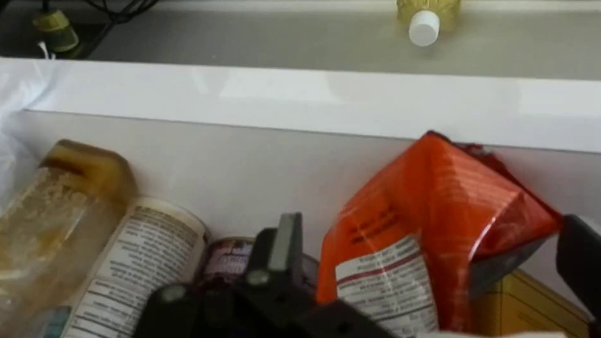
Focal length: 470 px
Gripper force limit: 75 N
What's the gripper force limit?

75 N

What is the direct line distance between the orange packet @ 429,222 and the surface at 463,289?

Approximately 2.8 centimetres.

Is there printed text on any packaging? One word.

Yes

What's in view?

A camera looks into a light-coloured drawer or bin holding several packaged goods, including a shiny bag, a labelled can and a bottle with brownish contents. Dark gripper parts reach in from the bottom and right edges. Beyond the white rim is a grey surface with part of a white-capped bottle at the top.

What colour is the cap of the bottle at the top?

The cap is white.

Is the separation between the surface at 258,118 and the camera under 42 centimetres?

Yep.

